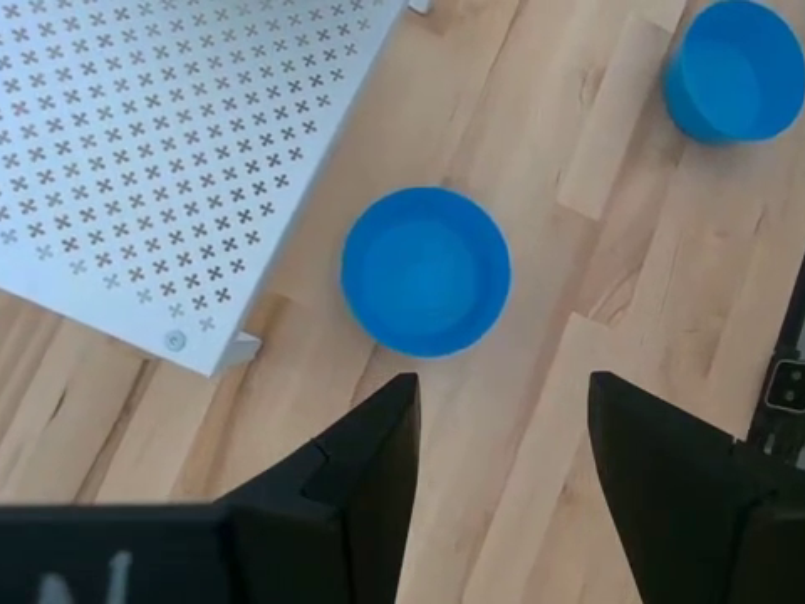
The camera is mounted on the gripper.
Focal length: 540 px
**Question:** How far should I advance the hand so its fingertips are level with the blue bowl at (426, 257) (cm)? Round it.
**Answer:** Roughly 32 cm ahead of the tips.

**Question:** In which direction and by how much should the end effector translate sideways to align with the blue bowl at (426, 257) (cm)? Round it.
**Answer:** About 4 cm left, I think.

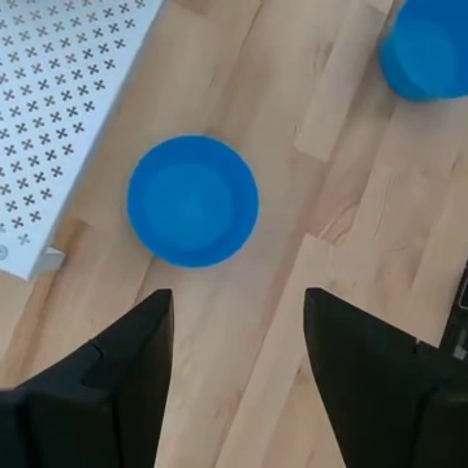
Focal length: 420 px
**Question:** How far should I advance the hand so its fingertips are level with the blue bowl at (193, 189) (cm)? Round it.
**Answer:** Roughly 32 cm ahead of the tips.

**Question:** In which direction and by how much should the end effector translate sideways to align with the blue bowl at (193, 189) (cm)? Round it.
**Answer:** About 2 cm left, I think.

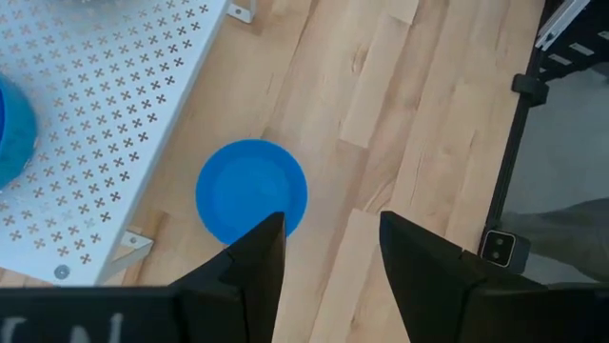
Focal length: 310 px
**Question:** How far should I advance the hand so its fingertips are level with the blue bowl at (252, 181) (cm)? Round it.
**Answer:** Roughly 25 cm ahead of the tips.

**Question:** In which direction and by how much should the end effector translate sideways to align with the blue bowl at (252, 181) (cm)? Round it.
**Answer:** About 8 cm left, I think.

